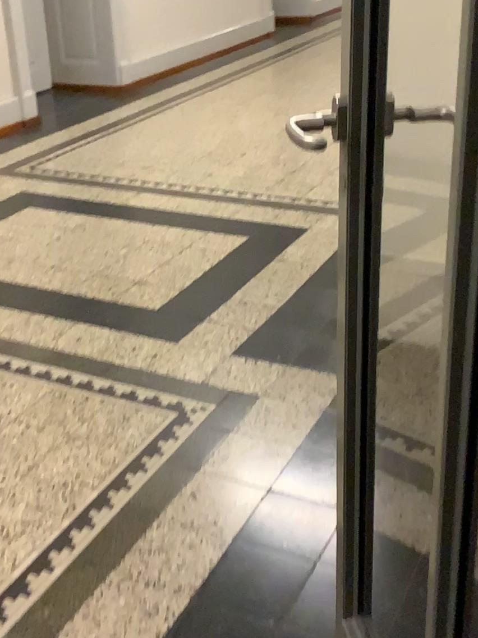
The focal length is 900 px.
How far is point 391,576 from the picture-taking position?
1.90 m

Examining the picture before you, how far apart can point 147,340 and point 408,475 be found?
3.32ft

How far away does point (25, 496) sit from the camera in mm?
2256

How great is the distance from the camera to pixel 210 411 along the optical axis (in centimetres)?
260

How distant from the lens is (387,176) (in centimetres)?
287

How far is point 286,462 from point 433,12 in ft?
4.46

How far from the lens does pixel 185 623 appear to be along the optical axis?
1858mm

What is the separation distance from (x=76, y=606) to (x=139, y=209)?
102 inches

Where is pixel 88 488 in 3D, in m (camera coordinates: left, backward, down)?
(0.38, -2.28, 0.42)

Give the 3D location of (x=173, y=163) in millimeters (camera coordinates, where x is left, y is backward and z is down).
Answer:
(368, -4930, -864)

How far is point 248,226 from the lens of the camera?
3.99 metres

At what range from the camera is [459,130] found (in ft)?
3.08

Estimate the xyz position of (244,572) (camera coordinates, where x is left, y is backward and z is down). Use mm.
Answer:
(-10, -1986, 546)

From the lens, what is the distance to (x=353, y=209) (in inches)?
53.6

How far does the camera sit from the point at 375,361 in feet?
7.29
